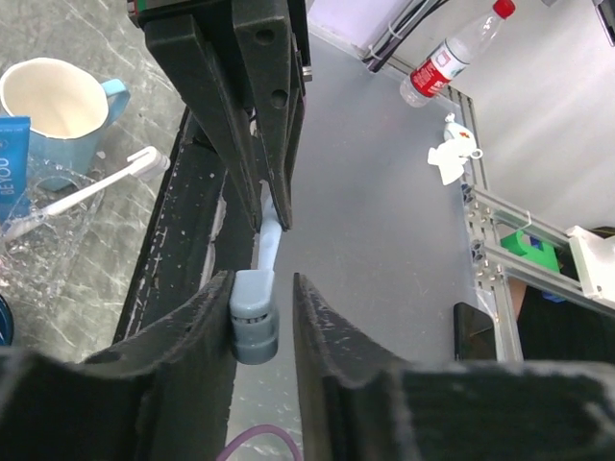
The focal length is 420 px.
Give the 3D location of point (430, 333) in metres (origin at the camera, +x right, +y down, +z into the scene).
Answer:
(0.172, 0.145, 0.593)

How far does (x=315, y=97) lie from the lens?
0.691m

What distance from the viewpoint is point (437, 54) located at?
752mm

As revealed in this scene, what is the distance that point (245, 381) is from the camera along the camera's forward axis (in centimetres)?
42.7

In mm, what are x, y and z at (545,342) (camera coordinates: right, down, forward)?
(480, 227, 866)

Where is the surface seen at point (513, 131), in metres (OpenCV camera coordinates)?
(0.543, -0.263, 1.130)

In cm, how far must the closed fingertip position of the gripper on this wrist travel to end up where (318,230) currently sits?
42.1

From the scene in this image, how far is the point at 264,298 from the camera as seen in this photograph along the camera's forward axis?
123 mm

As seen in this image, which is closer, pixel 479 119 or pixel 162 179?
pixel 162 179

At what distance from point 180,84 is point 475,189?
2.315ft

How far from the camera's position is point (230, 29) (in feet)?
0.570

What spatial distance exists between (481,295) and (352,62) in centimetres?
47.8

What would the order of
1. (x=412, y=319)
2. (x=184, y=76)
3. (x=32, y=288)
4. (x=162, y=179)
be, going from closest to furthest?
(x=184, y=76) → (x=32, y=288) → (x=162, y=179) → (x=412, y=319)

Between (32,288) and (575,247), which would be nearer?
(32,288)

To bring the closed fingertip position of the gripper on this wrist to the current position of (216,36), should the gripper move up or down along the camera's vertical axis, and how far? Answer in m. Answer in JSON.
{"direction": "up", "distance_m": 0.102}

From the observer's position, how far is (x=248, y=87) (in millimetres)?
210

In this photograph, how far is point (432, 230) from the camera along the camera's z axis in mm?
696

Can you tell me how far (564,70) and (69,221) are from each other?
104.1cm

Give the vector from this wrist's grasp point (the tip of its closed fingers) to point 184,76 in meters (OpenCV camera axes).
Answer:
(-0.037, -0.085, 0.029)

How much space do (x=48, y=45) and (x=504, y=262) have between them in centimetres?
75.9

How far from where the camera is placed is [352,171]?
0.657 m

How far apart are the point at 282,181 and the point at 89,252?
284mm

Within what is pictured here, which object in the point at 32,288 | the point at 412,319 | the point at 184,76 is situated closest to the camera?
the point at 184,76

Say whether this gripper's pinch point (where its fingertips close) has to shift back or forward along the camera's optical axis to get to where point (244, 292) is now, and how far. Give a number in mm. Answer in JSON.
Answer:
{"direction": "back", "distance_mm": 23}

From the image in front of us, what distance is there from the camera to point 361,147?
0.697 m

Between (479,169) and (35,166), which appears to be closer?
(35,166)

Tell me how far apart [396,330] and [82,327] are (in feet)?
1.253
